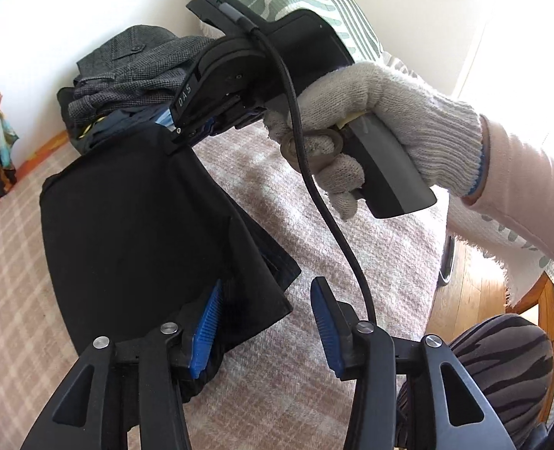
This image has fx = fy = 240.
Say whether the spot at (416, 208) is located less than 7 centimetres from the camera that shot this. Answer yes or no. No
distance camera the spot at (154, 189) 19.2 centimetres
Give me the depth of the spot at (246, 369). 14.2 centimetres
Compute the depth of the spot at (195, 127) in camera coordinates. 16.3 centimetres
